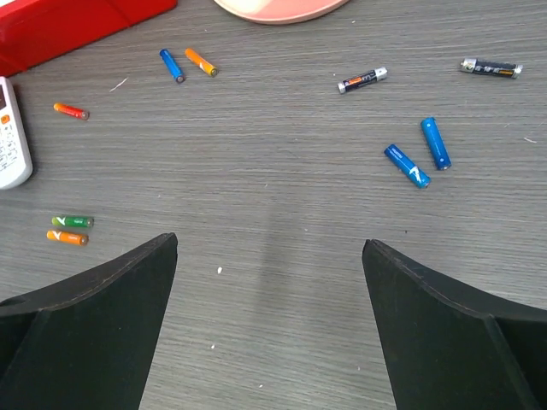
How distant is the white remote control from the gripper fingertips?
13 in.
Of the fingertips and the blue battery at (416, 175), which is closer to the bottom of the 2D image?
The fingertips.
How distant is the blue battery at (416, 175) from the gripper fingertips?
6 in.
